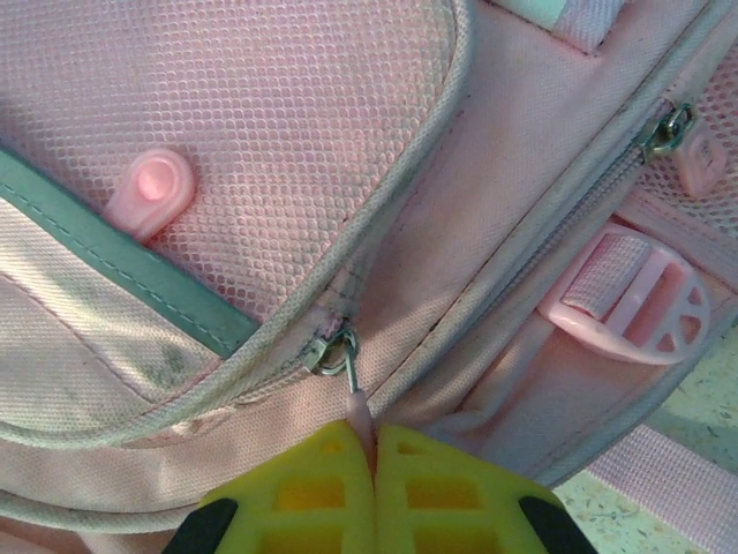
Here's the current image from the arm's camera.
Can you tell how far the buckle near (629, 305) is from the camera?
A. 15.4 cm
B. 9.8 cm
B
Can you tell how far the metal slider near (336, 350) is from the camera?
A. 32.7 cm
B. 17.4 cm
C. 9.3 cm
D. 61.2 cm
C
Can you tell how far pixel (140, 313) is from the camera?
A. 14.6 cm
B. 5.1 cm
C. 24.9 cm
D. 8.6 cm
D
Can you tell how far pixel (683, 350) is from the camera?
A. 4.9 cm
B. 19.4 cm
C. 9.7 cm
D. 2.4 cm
C
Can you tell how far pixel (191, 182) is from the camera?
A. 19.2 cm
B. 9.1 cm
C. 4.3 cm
B
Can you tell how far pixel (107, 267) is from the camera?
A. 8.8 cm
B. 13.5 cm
A
